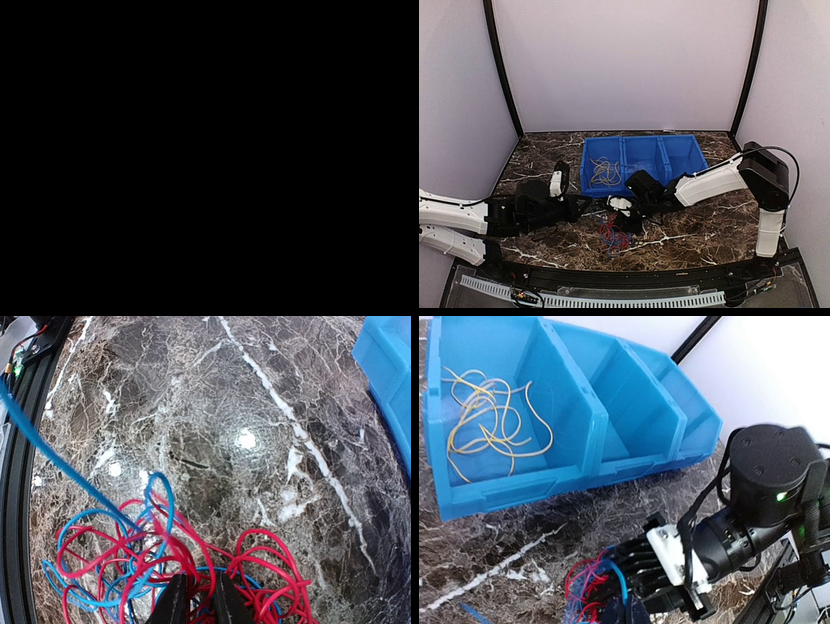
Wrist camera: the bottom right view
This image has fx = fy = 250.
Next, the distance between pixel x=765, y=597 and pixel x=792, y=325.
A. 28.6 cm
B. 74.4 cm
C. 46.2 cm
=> B
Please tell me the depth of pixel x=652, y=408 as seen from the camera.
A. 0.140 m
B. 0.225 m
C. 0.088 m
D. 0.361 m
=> D
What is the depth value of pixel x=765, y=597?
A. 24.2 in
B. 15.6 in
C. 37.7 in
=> B
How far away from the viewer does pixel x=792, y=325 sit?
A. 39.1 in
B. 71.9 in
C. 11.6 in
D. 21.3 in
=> D
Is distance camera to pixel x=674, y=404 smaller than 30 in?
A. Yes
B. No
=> A
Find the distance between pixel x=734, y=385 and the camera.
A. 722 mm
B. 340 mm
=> A
